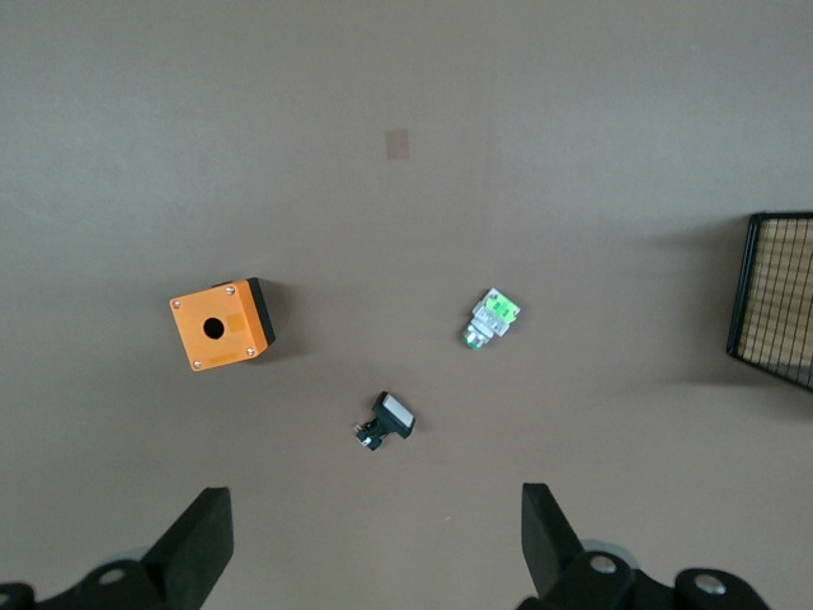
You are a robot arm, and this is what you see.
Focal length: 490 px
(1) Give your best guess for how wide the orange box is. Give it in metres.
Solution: 0.089
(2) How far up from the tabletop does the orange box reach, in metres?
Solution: 0.064
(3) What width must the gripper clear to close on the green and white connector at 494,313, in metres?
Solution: 0.042
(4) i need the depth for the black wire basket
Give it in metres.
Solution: 0.504
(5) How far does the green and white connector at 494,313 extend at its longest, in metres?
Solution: 0.064
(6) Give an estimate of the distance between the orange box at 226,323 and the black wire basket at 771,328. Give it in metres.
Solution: 0.556
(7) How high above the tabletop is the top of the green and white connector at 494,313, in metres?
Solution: 0.027
